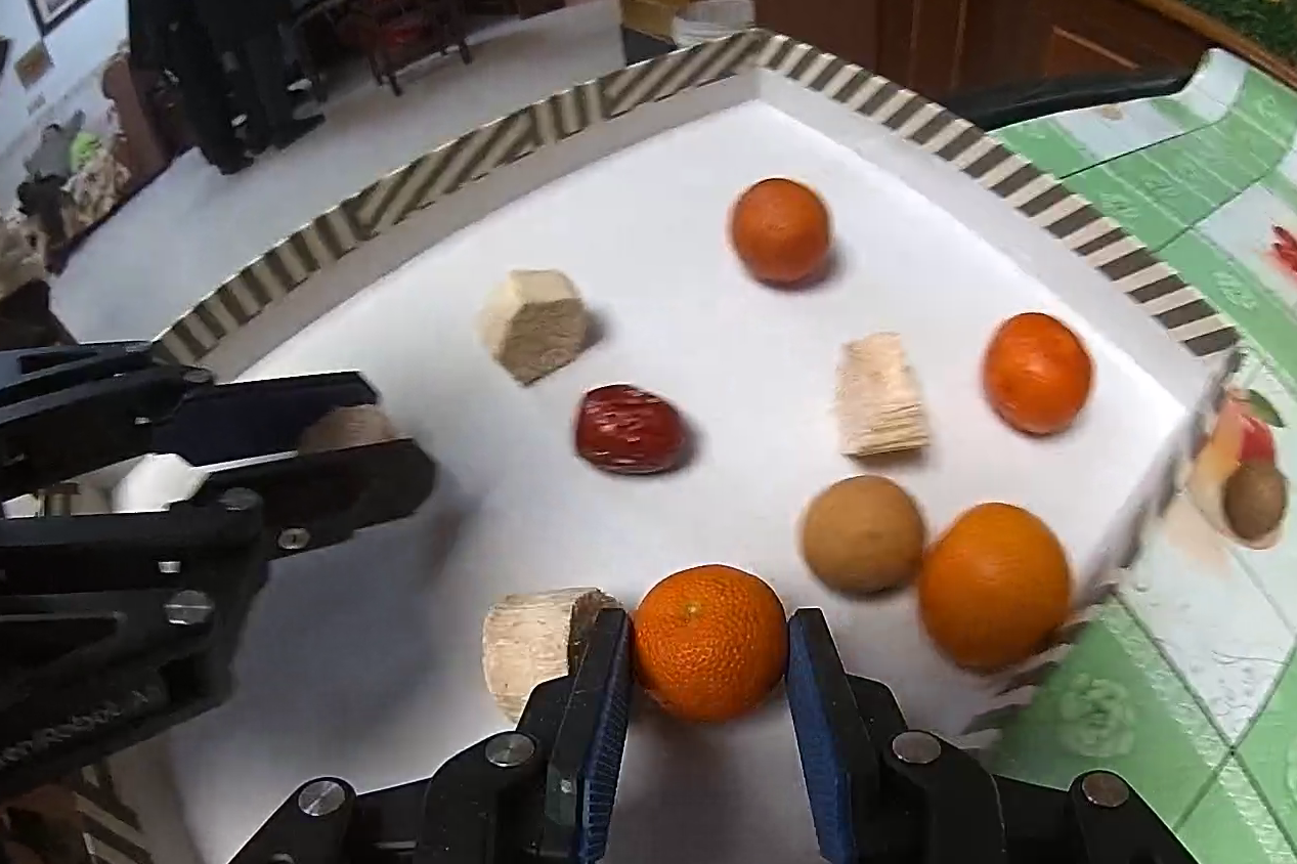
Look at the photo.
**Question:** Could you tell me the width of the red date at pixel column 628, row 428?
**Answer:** Maybe 2.6 cm.

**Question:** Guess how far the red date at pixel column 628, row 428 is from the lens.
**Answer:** Estimated at 14.6 cm.

